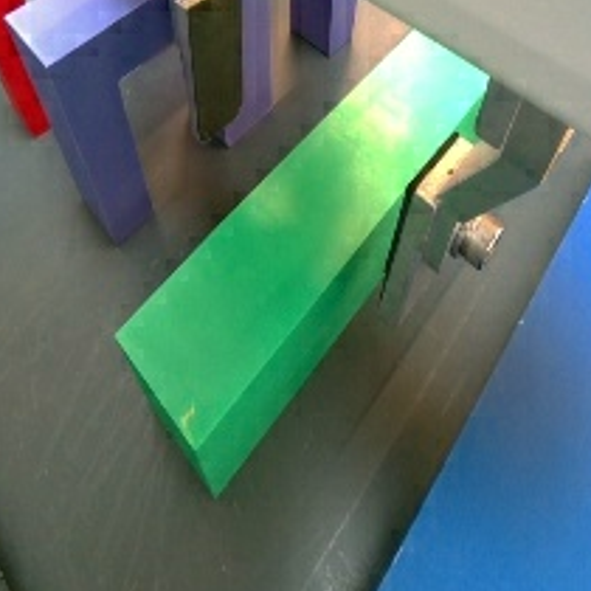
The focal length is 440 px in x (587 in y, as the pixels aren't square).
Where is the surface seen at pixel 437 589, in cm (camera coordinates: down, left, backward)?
(4.9, -3.1, -10.0)

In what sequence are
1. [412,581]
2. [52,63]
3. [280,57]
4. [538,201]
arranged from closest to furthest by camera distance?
[412,581] → [52,63] → [538,201] → [280,57]

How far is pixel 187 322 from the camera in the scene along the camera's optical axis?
12.7 cm

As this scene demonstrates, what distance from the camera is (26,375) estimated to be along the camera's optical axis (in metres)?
0.158

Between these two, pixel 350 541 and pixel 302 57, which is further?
pixel 302 57

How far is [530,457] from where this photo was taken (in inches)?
4.44

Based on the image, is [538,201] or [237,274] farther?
[538,201]

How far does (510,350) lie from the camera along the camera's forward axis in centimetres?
12.5

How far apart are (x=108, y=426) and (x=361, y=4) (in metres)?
0.223

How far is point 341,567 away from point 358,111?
118 millimetres

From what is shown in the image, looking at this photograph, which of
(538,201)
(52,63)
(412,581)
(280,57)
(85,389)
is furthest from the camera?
(280,57)

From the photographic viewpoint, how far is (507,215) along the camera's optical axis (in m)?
0.193

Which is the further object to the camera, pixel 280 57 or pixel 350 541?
pixel 280 57

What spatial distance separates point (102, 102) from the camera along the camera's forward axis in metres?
0.148

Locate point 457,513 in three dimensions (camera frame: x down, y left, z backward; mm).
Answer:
(39, -38, -107)

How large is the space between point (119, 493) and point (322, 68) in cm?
18.2

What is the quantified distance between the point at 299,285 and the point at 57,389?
96 millimetres

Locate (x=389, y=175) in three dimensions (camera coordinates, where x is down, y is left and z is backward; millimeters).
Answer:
(-31, -32, -152)

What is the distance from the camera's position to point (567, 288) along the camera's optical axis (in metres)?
0.134

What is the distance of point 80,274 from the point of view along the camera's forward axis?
17.7 cm

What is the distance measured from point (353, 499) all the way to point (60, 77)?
13.7 centimetres

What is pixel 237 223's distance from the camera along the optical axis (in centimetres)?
14.2

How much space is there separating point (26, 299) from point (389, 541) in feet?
0.500
